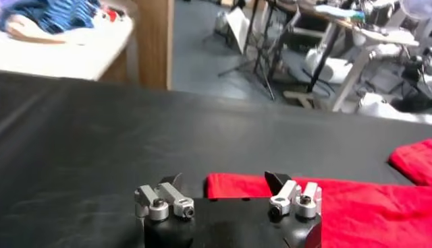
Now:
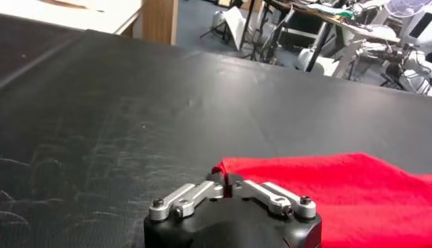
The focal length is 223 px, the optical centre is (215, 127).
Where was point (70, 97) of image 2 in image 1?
[12, 208]
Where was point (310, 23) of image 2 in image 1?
[317, 21]
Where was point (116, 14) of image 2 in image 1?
[101, 46]
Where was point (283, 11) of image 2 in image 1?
[288, 13]
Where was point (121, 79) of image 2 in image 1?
[89, 160]
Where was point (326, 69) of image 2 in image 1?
[336, 71]
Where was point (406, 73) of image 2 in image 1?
[425, 79]
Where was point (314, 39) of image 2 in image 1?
[321, 38]
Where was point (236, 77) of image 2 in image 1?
[238, 134]
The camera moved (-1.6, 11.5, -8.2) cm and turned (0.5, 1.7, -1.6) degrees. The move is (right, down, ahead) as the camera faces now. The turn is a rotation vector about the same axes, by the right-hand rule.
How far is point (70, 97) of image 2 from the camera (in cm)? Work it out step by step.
In image 1: (12, 208)
Lens distortion: small
Corrected for the turn = (12, 208) rotated by (-0.5, -1.7, 1.6) degrees = (-3, 207)
Disparity in y = 207 - 97 = 110 px
Pixels from centre = 207 - 127 = 80 px
Depth = (focal length × move down - pixels from centre × move ahead) / disparity = (223 × 11.5 - 80 × (-8.2)) / 110 = (2564.5 - (-656)) / 110 = 3220.5 / 110 = 29.3 cm
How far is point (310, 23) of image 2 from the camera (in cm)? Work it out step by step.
In image 1: (317, 21)
Lens distortion: small
Corrected for the turn = (317, 21) rotated by (-0.5, -1.7, 1.6) degrees = (312, 27)
Disparity in y = 27 - 23 = 4 px, too small to triangulate
Depth by eye ≈ 355.0 cm
